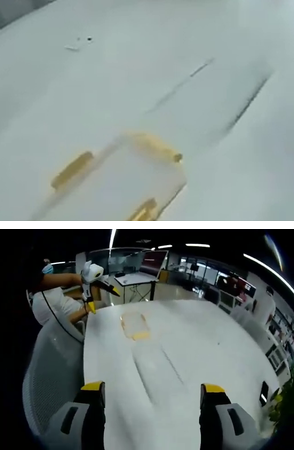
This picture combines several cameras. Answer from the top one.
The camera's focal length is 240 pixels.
Q: How far is point [252, 139] away from the white table at [169, 62]?
A: About 21.7 cm
Q: How far is point [59, 39] away from point [119, 15]?
A: About 18.9 cm
Q: How far is point [222, 220] away from point [77, 31]?
A: About 59.8 cm
Q: How far is point [197, 74] away from point [39, 182]?
A: About 29.6 cm
Q: distance camera point [59, 39]
A: About 61.2 cm
